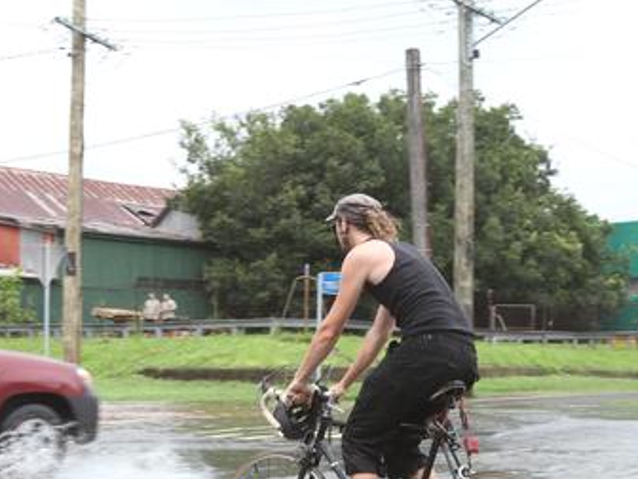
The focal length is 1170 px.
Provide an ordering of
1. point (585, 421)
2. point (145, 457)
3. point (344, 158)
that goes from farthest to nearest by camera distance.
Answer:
point (344, 158) → point (585, 421) → point (145, 457)

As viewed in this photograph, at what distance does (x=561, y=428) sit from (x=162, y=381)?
559 inches

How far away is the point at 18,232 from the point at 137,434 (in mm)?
30388

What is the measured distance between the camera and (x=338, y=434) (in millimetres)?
5873

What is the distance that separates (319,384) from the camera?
5.72m

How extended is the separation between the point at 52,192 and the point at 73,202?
1123 inches

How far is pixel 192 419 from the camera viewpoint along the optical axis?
60.3 ft

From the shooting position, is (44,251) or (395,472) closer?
(395,472)

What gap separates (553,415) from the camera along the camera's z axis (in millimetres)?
19938

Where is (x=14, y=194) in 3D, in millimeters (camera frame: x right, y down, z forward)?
(-12983, -1903, 49522)

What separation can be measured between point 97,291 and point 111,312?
5.01 m

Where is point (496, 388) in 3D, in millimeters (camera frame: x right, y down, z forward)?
(4391, 3691, 29209)

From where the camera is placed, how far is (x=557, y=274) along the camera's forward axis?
48868mm

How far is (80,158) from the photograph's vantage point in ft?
80.1

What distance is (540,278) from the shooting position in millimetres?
47676

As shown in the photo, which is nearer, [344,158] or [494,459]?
[494,459]

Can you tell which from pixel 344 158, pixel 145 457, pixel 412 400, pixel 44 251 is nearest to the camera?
pixel 412 400

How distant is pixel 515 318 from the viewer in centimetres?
4934

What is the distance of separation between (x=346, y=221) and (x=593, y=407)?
59.0 ft

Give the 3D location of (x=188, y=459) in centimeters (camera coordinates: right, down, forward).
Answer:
(-137, 231, 1233)

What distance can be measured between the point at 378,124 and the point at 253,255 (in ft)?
23.5

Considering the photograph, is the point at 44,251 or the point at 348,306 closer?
the point at 348,306

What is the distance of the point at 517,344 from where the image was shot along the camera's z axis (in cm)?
3842
